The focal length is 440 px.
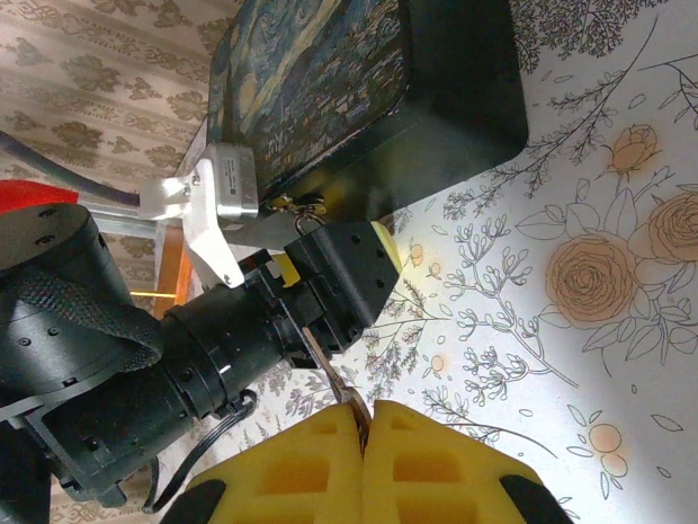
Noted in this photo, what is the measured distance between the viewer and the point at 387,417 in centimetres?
8.3

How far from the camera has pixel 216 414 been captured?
0.748 feet

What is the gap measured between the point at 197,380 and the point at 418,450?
0.16m

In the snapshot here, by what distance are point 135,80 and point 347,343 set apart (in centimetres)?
58.3

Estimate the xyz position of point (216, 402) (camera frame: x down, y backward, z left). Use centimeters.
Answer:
(7.0, -22.0, 6.6)

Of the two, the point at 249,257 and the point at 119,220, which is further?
the point at 119,220

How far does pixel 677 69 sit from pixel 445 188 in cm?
12.0

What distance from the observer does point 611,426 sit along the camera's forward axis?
0.570 ft

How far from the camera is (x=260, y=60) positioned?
0.29m

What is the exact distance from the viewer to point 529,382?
205 millimetres

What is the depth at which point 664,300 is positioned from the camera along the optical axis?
16.4cm

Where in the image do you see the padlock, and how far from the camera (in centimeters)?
(297, 205), 26.0 centimeters

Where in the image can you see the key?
(339, 387)

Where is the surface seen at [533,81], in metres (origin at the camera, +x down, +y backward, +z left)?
(-0.092, -0.220, -0.094)

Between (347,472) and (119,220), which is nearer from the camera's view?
(347,472)

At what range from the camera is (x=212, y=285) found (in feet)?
0.84

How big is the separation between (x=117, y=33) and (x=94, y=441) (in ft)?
1.82

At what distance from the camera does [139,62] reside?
60.1 cm
